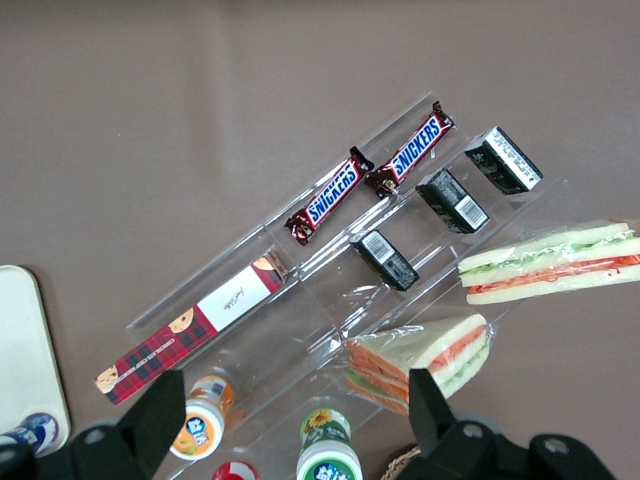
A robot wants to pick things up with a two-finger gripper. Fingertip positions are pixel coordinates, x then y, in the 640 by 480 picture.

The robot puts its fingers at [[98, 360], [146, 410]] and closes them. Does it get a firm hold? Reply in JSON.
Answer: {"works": false, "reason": "off_balance"}

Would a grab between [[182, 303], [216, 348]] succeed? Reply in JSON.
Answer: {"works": true}

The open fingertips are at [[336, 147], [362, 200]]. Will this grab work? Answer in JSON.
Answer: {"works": true}

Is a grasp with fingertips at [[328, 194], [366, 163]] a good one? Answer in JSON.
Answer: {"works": false, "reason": "too_narrow"}

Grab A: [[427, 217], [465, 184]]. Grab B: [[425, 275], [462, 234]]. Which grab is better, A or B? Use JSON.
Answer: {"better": "A", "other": "finger_hits_object"}

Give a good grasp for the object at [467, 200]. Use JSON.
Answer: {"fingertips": [[437, 231], [464, 178]]}

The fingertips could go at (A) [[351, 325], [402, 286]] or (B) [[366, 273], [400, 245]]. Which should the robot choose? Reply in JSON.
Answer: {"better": "B", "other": "finger_hits_object"}

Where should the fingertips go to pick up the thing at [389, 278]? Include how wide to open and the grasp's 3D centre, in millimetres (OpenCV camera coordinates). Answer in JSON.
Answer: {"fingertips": [[364, 273], [399, 242]], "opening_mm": 52, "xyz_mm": [64, 20, 427]}

